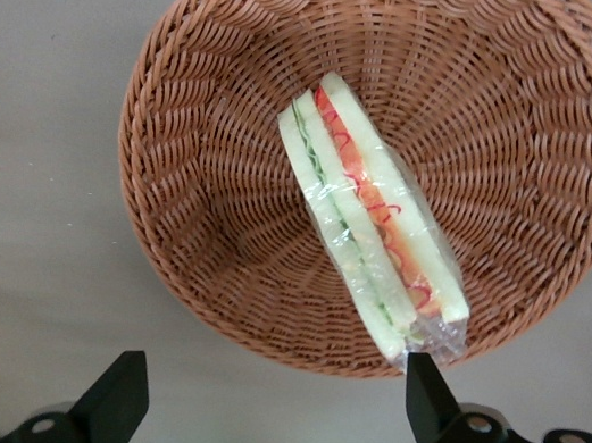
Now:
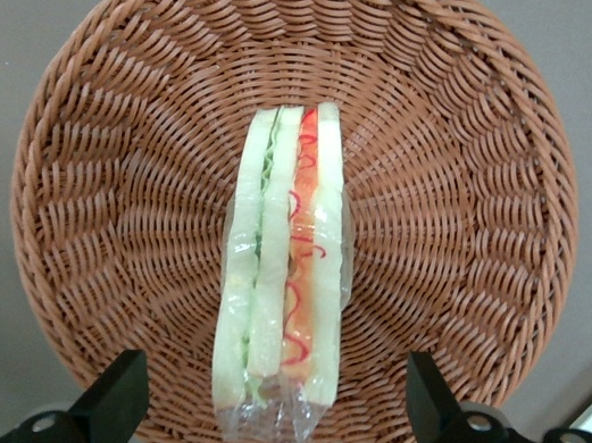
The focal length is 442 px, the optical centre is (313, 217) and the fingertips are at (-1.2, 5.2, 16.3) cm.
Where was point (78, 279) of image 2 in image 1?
[244, 306]
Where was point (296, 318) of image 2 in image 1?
[407, 271]
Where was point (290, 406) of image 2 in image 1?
[439, 333]
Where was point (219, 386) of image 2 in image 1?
[383, 345]
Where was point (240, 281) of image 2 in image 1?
[352, 267]
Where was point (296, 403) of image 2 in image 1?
[441, 333]
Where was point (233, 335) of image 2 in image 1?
[371, 307]
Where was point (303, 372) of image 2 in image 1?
[435, 306]
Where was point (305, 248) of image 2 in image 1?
[382, 213]
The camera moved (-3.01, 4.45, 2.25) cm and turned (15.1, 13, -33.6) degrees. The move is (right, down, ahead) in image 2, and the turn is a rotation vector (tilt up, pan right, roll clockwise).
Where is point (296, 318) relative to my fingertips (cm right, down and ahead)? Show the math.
In image 1: (407, 271)
Lens distortion: small
With the camera's turn undone = (407, 271) rotated by (-15.1, -13, 33.6) degrees = (230, 406)
Shift in y = 406 - 318 = 88 px
Pixels from centre = 406 - 217 = 189 px
Depth = (focal length * move down - pixels from centre * move ahead) / shift = (442 * 4.45 - 189 * 2.25) / 88 = (1966.9 - 425.25) / 88 = 1541.65 / 88 = 17.5 cm
Right of the camera = (x - centre x) * depth / focal length = (296 - 313) * 17.5 / 442 = -0.7 cm
Down from the camera = (y - centre y) * depth / focal length = (318 - 217) * 17.5 / 442 = 4.0 cm
Offset = (right, down, depth) - fingertips = (-0.7, 4.0, 17.5) - (-1.2, 5.2, 16.3) = (0.5, -1.2, 1.2) cm
If I closed now, would that point be between the fingertips? maybe
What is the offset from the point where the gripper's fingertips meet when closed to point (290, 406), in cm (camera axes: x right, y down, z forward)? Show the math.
In image 1: (439, 333)
Lens distortion: small
With the camera's turn undone = (439, 333) rotated by (-15.1, -13, 33.6) degrees = (221, 488)
Shift in y = 488 - 406 = 82 px
Pixels from centre = 488 - 217 = 271 px
Depth = (focal length * move down - pixels from centre * move ahead) / shift = (442 * 4.45 - 271 * 2.25) / 82 = (1966.9 - 609.75) / 82 = 1357.15 / 82 = 16.6 cm
Right of the camera = (x - centre x) * depth / focal length = (290 - 313) * 16.6 / 442 = -0.9 cm
Down from the camera = (y - centre y) * depth / focal length = (406 - 217) * 16.6 / 442 = 7.1 cm
Offset = (right, down, depth) - fingertips = (-0.9, 7.1, 16.6) - (-1.2, 5.2, 16.3) = (0.3, 1.9, 0.3) cm
If I closed now, would that point be between the fingertips? no
